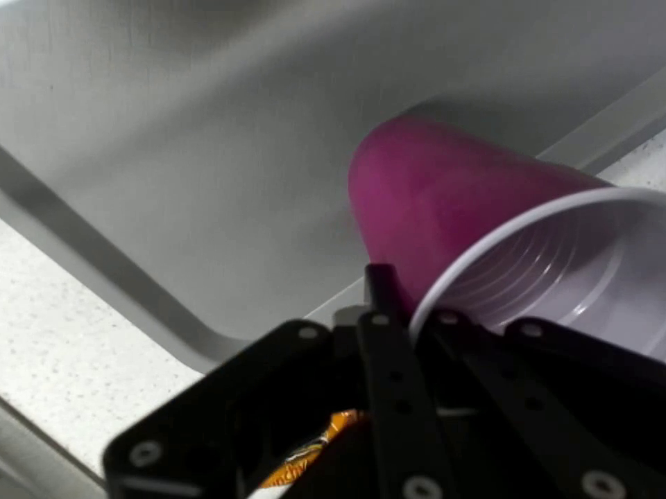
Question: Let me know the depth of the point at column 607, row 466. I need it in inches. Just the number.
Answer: 3

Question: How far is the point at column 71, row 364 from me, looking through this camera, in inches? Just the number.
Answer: 11

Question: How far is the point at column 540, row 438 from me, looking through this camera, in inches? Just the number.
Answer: 3

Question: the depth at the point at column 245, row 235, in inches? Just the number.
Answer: 11

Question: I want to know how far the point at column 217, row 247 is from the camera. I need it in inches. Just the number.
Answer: 11

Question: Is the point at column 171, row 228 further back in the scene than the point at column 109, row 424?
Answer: no

